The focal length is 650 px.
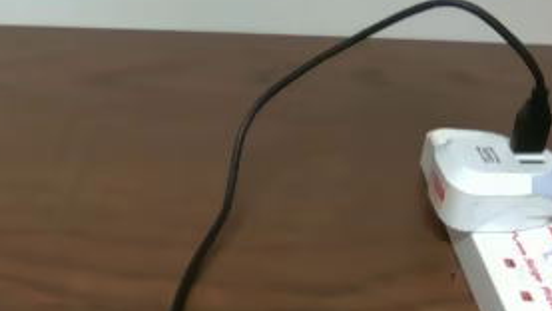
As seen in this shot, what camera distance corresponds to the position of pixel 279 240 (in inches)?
14.66

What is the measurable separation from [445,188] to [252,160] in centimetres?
13.8

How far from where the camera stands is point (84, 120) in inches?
18.34

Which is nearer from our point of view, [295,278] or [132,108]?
[295,278]

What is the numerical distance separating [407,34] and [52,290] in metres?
0.426

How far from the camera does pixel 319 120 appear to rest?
487mm

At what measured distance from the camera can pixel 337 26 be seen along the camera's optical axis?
619mm

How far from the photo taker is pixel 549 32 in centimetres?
63.1

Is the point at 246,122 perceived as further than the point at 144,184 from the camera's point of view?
Yes

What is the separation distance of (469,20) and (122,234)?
409 millimetres

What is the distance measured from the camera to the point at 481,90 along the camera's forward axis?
0.544 meters

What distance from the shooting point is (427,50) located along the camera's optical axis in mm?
609

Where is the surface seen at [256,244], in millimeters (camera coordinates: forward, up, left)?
(367, -50, 12)

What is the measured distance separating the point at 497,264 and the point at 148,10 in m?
0.403

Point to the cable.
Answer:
(214, 232)

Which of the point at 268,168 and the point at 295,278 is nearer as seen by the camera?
the point at 295,278

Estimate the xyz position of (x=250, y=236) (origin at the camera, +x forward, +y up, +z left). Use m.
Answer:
(0.374, -0.046, 0.016)

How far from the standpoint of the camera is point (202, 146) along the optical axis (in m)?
0.447
